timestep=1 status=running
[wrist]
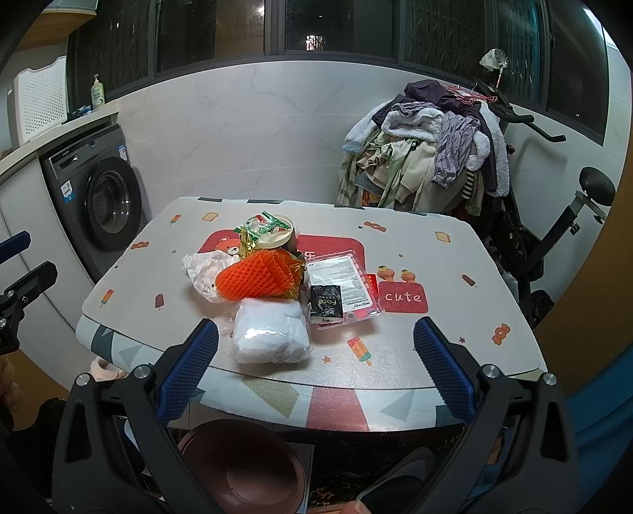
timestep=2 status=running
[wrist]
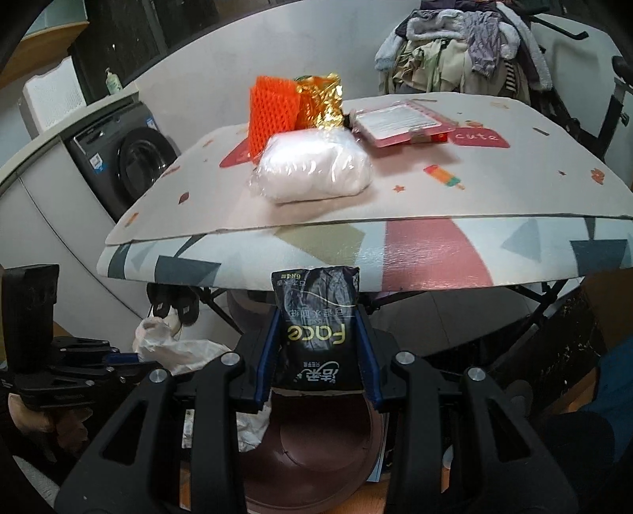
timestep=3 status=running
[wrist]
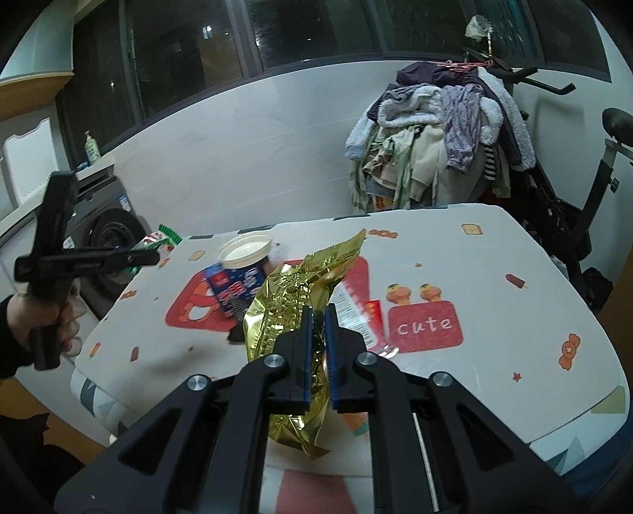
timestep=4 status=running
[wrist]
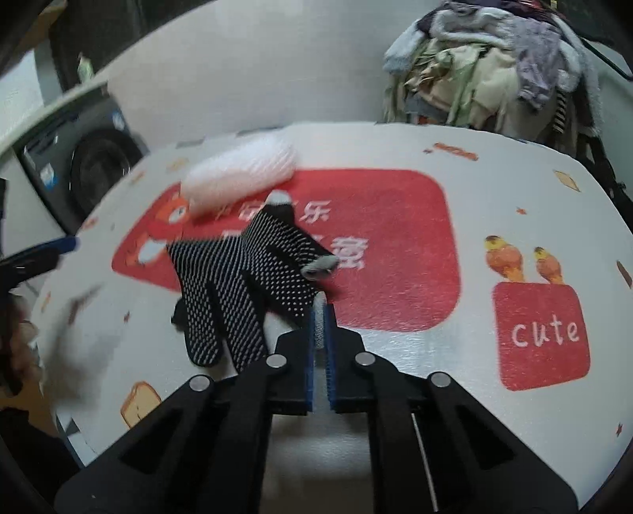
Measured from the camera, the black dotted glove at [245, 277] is 15 centimetres away.
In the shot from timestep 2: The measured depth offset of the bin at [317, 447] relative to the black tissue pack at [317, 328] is 27 centimetres.
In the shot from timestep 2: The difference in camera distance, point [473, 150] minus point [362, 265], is 6 centimetres.
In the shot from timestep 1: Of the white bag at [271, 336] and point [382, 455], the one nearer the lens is the white bag at [271, 336].
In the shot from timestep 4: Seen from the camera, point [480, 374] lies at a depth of 10 centimetres.
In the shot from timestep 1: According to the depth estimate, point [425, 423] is 25 centimetres from the camera.
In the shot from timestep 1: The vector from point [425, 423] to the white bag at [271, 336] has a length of 25 centimetres.
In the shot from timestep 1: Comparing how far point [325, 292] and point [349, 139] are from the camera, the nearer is point [325, 292].
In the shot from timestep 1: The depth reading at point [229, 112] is 104 centimetres.
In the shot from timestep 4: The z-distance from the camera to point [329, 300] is 15 centimetres.
